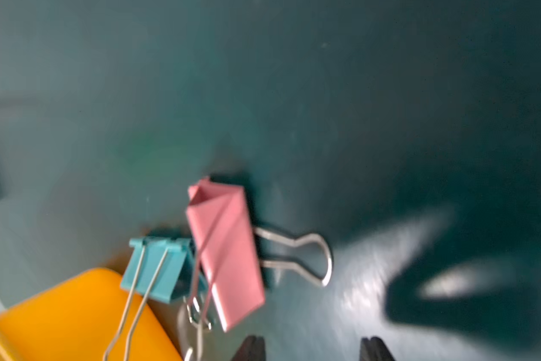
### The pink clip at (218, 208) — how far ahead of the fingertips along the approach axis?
About 31 mm.

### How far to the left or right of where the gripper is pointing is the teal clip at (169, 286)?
67 mm left to line up with the teal clip at (169, 286).

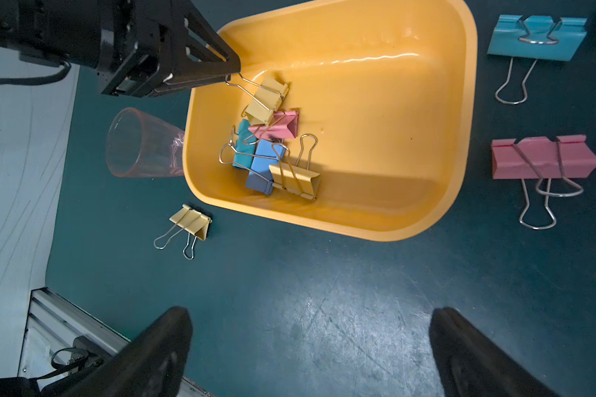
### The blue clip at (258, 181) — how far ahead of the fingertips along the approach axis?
About 179 mm.

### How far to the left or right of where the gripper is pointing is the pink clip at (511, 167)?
141 mm right to line up with the pink clip at (511, 167).

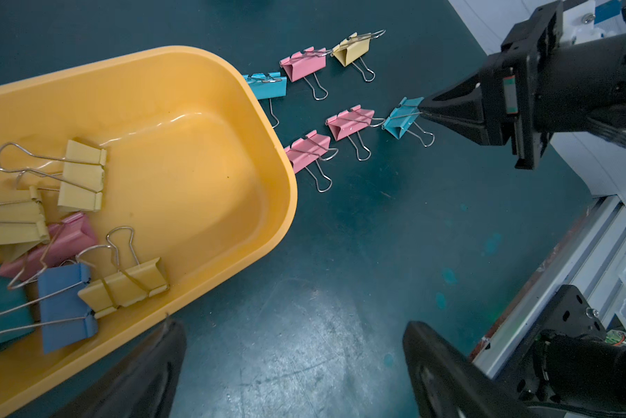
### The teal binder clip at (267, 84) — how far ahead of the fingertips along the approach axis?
About 211 mm.

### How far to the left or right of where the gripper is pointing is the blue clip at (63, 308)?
160 mm left to line up with the blue clip at (63, 308).

